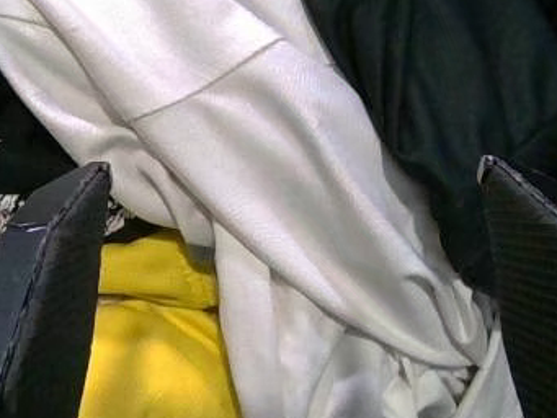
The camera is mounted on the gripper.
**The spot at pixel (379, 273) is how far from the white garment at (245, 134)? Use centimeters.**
The white garment at (245, 134) and the spot at pixel (379, 273) are 7 cm apart.

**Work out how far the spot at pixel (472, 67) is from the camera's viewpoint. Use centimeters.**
From the lens, the spot at pixel (472, 67) is about 23 cm away.

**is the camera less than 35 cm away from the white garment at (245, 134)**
Yes

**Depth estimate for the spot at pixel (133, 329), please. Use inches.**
The distance from the camera to the spot at pixel (133, 329) is 9 in.

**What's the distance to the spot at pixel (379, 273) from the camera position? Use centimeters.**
The camera sees the spot at pixel (379, 273) at a depth of 24 cm.

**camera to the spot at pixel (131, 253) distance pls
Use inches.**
The depth of the spot at pixel (131, 253) is 10 in.

